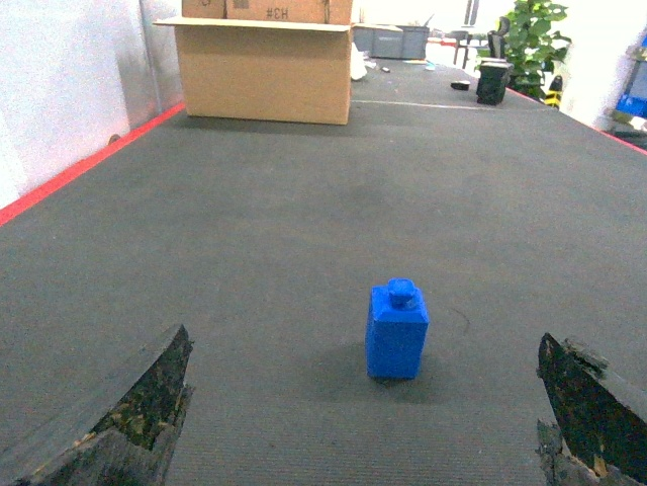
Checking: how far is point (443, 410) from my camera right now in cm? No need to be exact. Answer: It's about 34 cm away.
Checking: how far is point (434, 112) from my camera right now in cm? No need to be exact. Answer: It's about 136 cm away.
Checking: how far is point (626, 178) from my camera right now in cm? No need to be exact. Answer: It's about 88 cm away.
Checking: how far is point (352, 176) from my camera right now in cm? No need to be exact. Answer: It's about 81 cm away.
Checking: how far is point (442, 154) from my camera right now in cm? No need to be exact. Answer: It's about 96 cm away.
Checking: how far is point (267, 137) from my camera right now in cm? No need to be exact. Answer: It's about 102 cm away.
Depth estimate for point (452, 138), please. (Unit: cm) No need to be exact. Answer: Roughly 109 cm from the viewpoint.
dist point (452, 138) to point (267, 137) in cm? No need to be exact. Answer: 49 cm
